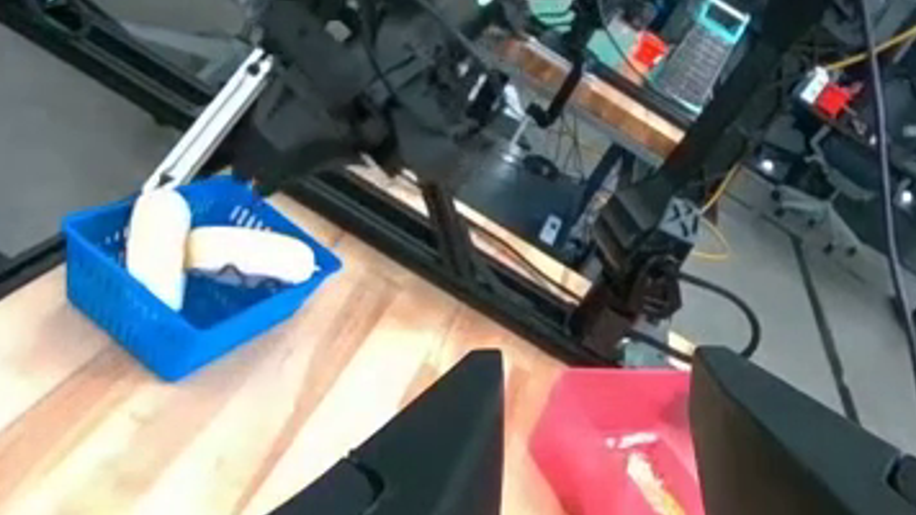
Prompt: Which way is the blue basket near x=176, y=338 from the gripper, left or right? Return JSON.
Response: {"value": "left"}

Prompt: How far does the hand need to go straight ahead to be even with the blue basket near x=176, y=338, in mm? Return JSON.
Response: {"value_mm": 345}

